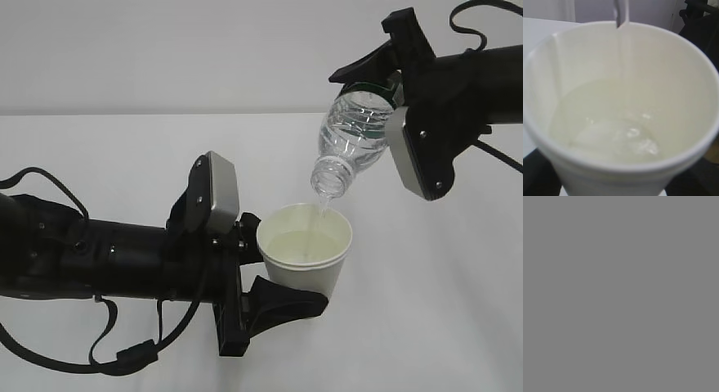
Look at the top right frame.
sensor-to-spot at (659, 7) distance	1.606 m.
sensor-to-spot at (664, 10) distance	1.637 m.
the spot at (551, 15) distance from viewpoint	1.099 m.
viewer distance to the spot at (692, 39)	1.094 m.
